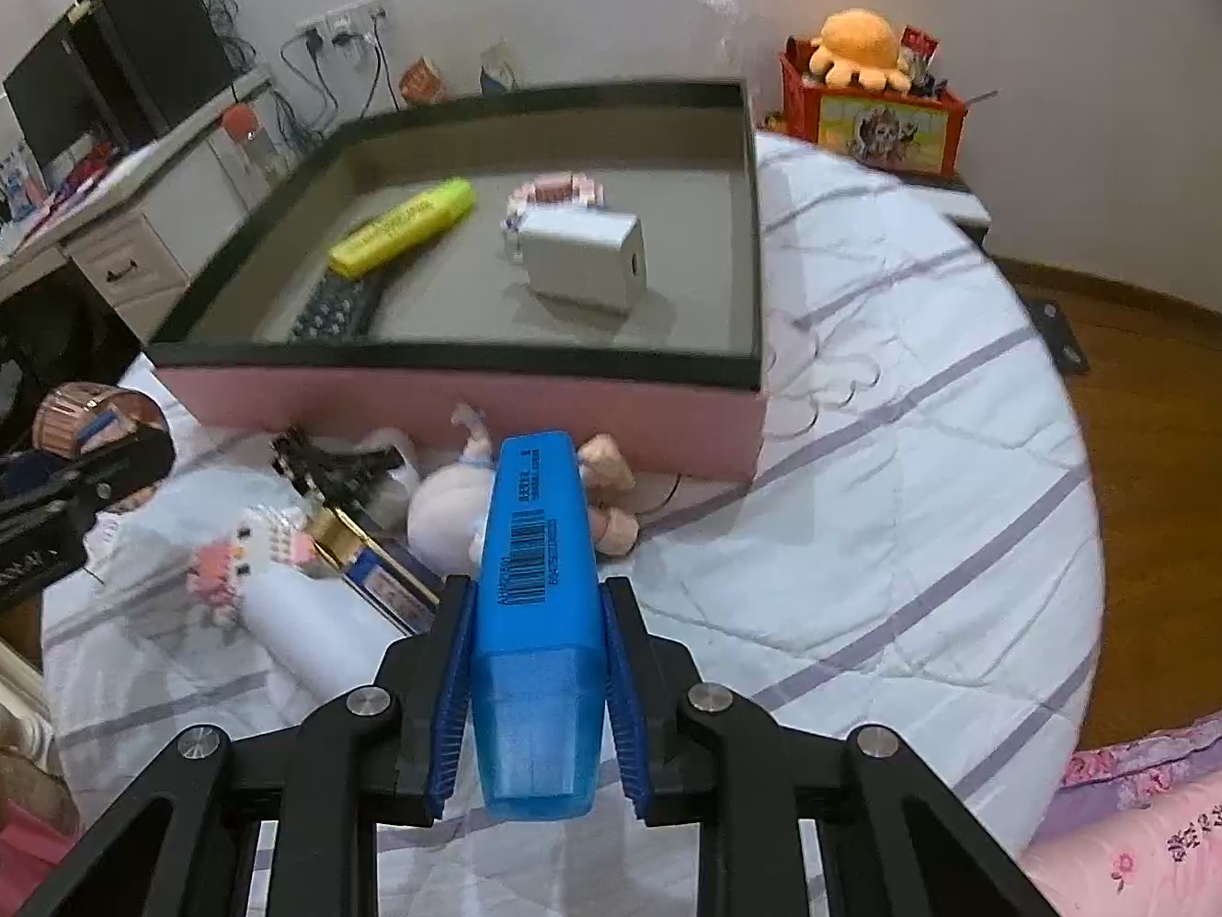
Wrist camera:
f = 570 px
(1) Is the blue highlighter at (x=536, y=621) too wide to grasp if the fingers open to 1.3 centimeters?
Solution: Yes
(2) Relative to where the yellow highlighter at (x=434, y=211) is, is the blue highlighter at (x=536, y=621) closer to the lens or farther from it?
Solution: closer
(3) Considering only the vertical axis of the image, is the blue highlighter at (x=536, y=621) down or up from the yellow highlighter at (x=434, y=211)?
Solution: down
